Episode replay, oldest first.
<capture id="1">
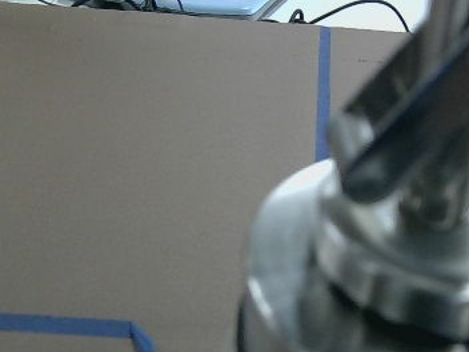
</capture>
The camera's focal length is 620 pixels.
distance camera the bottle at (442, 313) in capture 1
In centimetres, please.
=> around 12 cm
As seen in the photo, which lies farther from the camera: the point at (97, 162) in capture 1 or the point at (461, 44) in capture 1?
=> the point at (97, 162) in capture 1
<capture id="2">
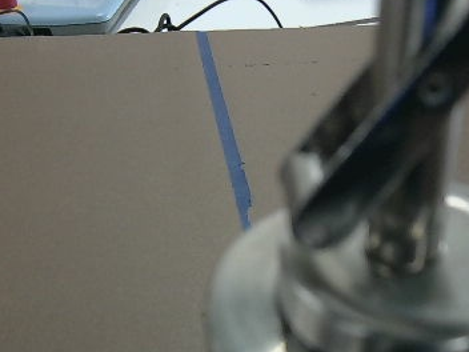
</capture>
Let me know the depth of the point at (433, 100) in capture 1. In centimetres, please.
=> around 11 cm
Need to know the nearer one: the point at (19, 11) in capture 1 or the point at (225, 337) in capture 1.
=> the point at (225, 337) in capture 1
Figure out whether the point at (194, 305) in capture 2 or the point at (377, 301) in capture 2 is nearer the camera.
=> the point at (377, 301) in capture 2
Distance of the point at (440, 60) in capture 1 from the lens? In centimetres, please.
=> around 11 cm
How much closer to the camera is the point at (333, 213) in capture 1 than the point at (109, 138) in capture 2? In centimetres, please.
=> 30 cm
